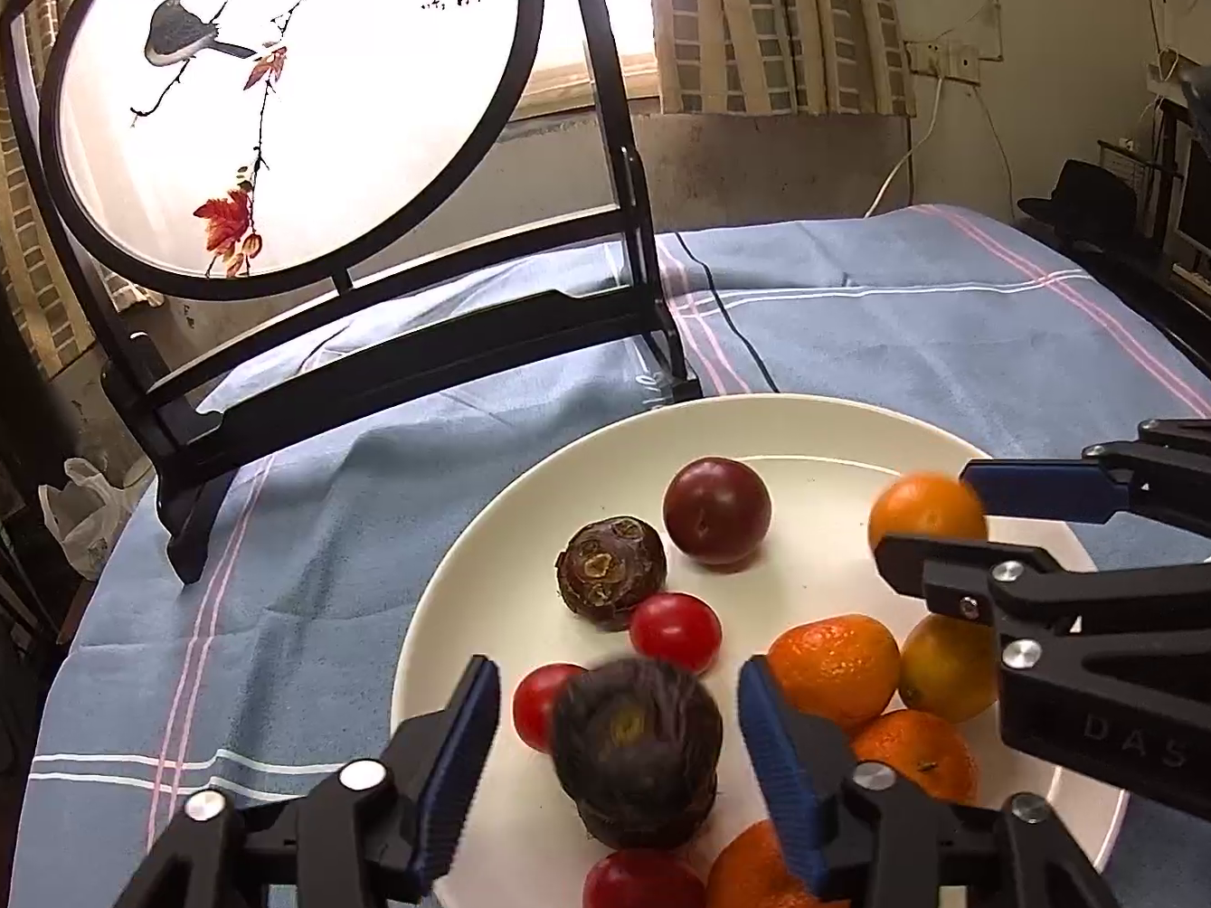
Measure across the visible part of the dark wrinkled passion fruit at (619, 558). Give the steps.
Physical size: about 4.2 cm
Endpoints: (573, 612), (649, 525)
Size in pixels = sqrt((649 - 573)^2 + (612 - 525)^2) = 116 px
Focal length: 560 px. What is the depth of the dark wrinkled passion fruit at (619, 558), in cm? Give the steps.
Depth = focal length * physical size / size in pixels = 560 * 4.2 / 116 = 20.3 cm
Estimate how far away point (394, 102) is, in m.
0.207
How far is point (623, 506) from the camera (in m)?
0.240
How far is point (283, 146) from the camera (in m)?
0.200
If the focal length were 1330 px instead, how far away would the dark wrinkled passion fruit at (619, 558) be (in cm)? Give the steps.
Depth = focal length * physical size / size in pixels = 1330 * 4.2 / 116 = 48.2 cm
